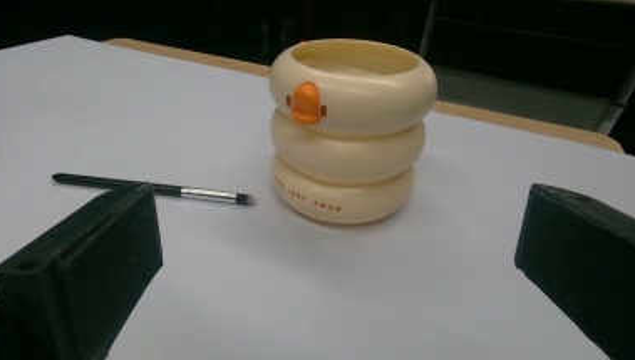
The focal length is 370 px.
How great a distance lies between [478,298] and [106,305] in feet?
0.620

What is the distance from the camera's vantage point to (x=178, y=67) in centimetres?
49.0

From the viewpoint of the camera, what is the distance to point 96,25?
1.382m

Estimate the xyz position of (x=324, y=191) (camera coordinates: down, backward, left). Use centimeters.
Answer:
(0.7, -22.1, -0.4)

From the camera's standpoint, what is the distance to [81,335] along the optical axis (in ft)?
0.193

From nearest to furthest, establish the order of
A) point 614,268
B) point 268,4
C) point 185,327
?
point 614,268 → point 185,327 → point 268,4

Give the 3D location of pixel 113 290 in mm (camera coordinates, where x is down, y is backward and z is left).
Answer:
(21, -68, 39)

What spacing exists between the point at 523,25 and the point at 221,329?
163.8 cm

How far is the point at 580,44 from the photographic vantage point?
1.366 meters

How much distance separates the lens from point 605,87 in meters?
1.390

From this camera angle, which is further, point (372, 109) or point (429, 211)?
point (429, 211)

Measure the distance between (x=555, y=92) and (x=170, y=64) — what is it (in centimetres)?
150.8

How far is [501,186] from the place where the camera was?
0.296 meters

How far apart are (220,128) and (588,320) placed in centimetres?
32.6

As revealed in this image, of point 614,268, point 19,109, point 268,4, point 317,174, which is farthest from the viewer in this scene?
point 268,4

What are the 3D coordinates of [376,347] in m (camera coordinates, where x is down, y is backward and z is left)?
(0.080, -0.172, -0.028)

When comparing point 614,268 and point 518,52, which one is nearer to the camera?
point 614,268

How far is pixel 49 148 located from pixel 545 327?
0.379 metres

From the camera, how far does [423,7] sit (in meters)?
1.551

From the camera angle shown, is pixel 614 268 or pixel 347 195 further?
pixel 347 195

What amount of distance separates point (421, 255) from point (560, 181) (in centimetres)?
16.9

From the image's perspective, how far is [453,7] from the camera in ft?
4.871

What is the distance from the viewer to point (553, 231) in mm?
81
